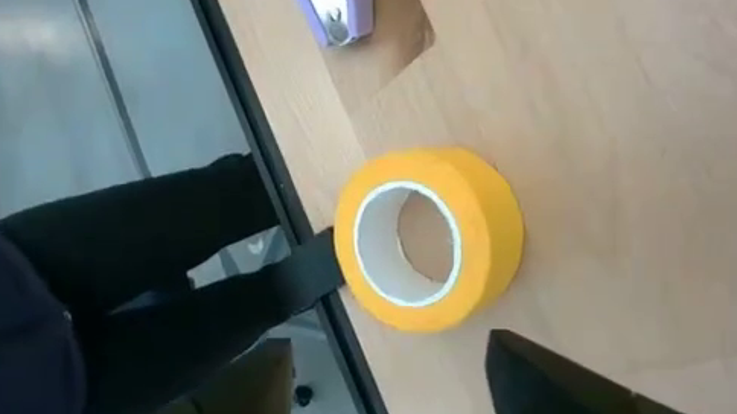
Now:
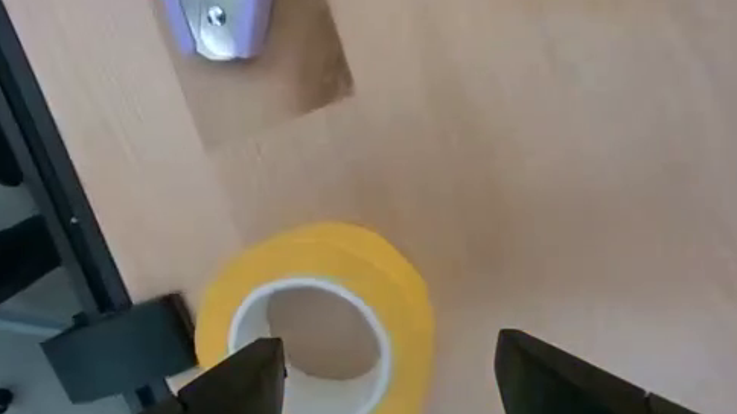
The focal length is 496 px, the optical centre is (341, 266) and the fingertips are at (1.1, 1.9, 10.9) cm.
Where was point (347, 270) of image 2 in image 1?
[425, 170]
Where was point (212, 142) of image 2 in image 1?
[351, 108]
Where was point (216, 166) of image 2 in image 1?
[355, 126]
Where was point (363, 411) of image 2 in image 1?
[443, 291]
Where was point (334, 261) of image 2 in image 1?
[416, 164]
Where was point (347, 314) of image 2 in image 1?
[436, 215]
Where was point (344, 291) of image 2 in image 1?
[424, 188]
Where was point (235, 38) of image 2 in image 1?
[349, 25]
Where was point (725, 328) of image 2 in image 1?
out of view
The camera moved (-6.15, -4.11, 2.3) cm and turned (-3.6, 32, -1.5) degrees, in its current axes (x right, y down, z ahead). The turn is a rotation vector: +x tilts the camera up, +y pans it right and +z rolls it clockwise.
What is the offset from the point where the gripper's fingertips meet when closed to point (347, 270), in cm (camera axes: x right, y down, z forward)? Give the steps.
Match in image 1: (425, 170)
Lens distortion: small
Corrected for the turn = (425, 170) rotated by (3.6, -32, 1.5) degrees = (139, 128)
Parallax in x = 139 − 347 = -208 px
Pixels from centre = 139 − 341 = -202 px
Depth = (focal length × move right − pixels from centre × move ahead) / parallax = (496 × (-6.15) − (-202) × 2.3) / (-208) = (-3050.4 − (-464.6)) / (-208) = -2585.8 / (-208) = 12.4 cm
Right of the camera = (x − centre x) × depth / focal length = (347 − 341) × 12.4 / 496 = 0.2 cm
Down from the camera = (y − centre y) × depth / focal length = (270 − 266) × 12.4 / 496 = 0.1 cm
From the fingertips = (right, down, depth) − fingertips = (0.2, 0.1, 12.4) − (1.1, 1.9, 10.9) = (-0.9, -1.8, 1.5) cm
Is that point where the fingertips would close? no
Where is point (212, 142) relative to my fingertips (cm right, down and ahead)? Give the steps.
Match in image 1: (351, 108)
Lens distortion: small
Corrected for the turn = (351, 108) rotated by (3.6, -32, 1.5) degrees = (47, 39)
Parallax in x = 47 − 212 = -165 px
Pixels from centre = 47 − 341 = -294 px
Depth = (focal length × move right − pixels from centre × move ahead) / parallax = (496 × (-6.15) − (-294) × 2.3) / (-165) = (-3050.4 − (-676.2)) / (-165) = -2374.2 / (-165) = 14.4 cm
Right of the camera = (x − centre x) × depth / focal length = (212 − 341) × 14.4 / 496 = -3.7 cm
Down from the camera = (y − centre y) × depth / focal length = (142 − 266) × 14.4 / 496 = -3.6 cm
From the fingertips = (right, down, depth) − fingertips = (-3.7, -3.6, 14.4) − (1.1, 1.9, 10.9) = (-4.8, -5.5, 3.5) cm
Is that point where the fingertips would close? no
